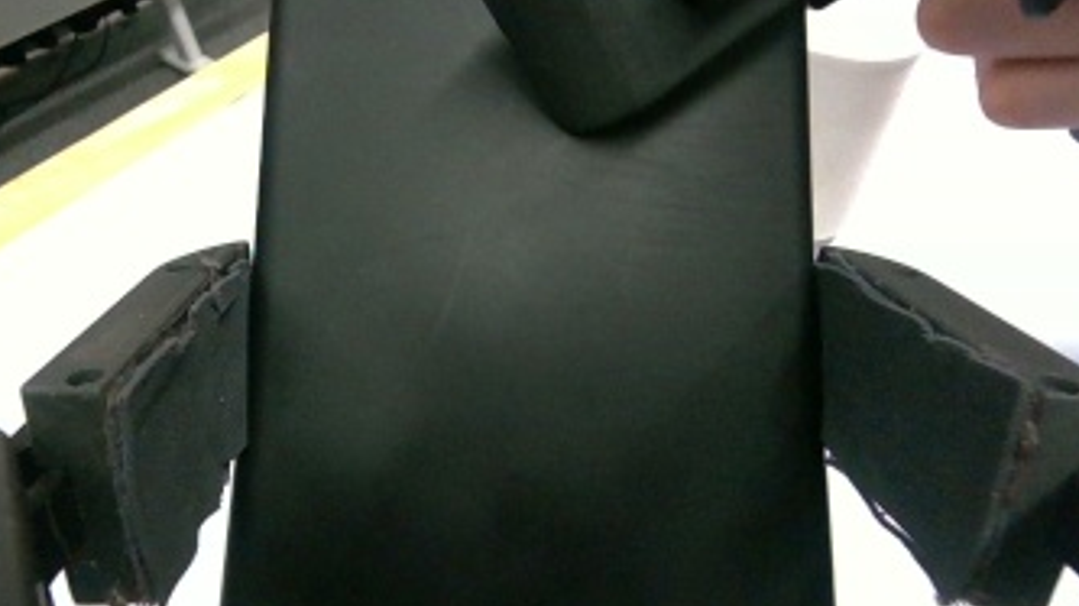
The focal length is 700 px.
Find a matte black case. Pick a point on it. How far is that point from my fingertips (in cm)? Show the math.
Where the fingertips would meet: at (527, 303), depth ≈ 11.2 cm
Matte black case: at (533, 481), depth ≈ 8.0 cm
Forward = object depth − fingertip depth = 8.0 − 11.2 = -3.2 cm
Right of the fingertips ≈ -0.2 cm
Down from the fingertips ≈ 1.8 cm
Total distance = √(forward² + right² + down²) = √((-3.2)² + (-0.2)² + 1.8²) = 3.7 cm
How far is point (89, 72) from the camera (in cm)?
188.7
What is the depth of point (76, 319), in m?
0.322
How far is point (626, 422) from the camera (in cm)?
8.0
